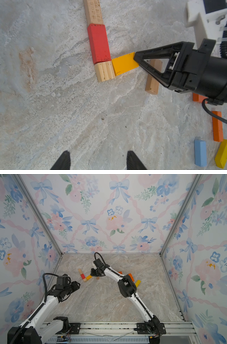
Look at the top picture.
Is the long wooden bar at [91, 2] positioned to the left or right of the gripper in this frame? left
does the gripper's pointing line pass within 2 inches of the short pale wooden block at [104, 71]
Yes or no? Yes.
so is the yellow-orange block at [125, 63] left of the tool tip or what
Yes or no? No.
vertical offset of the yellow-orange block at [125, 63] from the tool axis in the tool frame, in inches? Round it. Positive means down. -1
